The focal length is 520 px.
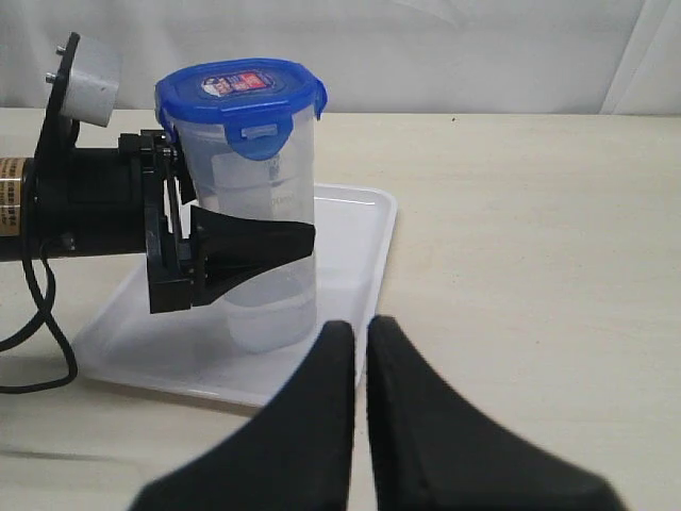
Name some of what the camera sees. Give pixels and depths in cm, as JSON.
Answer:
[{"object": "tray", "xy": [362, 229], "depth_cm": 48.1}, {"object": "container", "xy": [266, 310], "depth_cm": 33.9}]

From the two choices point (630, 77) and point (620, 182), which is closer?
point (620, 182)

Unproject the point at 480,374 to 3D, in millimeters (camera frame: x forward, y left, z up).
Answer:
(347, -93, -92)

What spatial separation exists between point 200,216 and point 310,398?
0.205m

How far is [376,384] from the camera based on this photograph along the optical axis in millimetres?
96

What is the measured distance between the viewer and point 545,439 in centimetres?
30.9

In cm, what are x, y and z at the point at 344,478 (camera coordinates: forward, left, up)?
(6.2, -0.1, -2.8)

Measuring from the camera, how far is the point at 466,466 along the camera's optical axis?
0.059 metres

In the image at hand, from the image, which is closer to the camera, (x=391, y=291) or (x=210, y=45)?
(x=391, y=291)

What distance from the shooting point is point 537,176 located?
56.4 centimetres

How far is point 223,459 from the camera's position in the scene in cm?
6.2

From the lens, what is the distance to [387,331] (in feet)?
0.348

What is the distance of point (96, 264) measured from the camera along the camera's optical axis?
44.0 centimetres

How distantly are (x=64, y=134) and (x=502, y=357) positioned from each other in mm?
297

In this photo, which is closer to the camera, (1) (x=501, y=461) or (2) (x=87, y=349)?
(1) (x=501, y=461)

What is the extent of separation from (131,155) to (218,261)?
0.247 feet

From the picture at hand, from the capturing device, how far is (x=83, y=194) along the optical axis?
27.1 cm

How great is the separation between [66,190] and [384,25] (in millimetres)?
480
